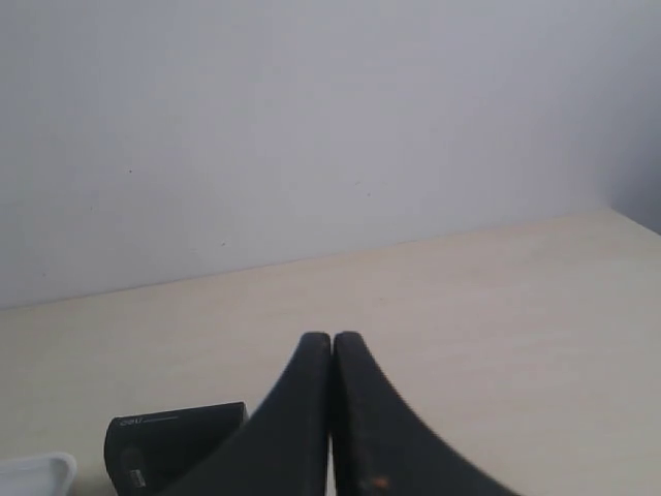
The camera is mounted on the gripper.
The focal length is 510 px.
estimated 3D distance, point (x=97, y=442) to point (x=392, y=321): 0.30 meters.
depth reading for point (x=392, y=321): 0.55 meters.
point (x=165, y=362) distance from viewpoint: 0.54 meters.
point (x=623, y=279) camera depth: 0.57 meters.
